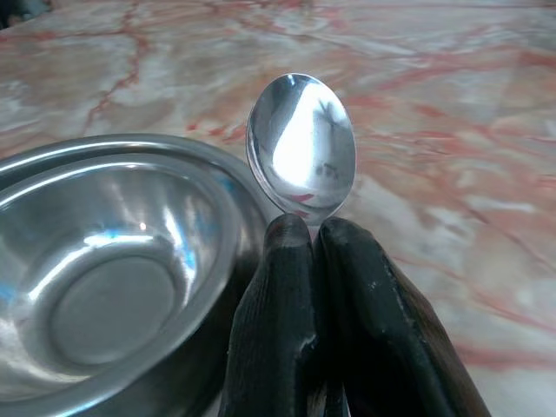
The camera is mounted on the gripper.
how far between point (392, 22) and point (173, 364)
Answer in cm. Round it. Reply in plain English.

The vector from point (392, 22) to point (173, 364) has a length of 48cm.

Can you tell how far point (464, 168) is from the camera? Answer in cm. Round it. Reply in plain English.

Point (464, 168) sits 21cm from the camera.

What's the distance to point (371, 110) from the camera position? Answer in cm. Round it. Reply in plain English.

From where the picture was taken, point (371, 110) is about 27cm away.

